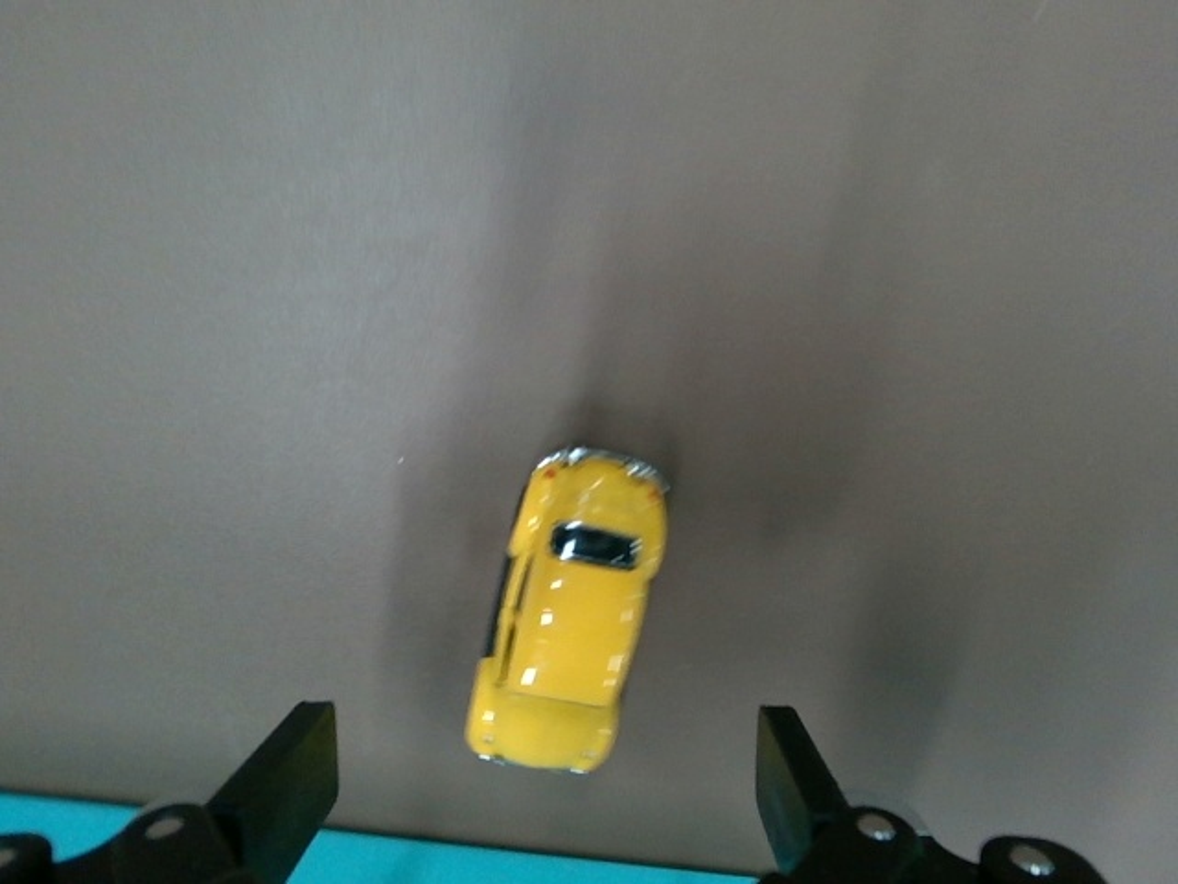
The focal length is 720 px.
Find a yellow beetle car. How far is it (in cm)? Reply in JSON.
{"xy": [586, 542], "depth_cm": 19.1}
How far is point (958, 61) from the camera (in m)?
0.209
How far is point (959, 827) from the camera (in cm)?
27.2
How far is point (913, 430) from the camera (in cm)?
23.3
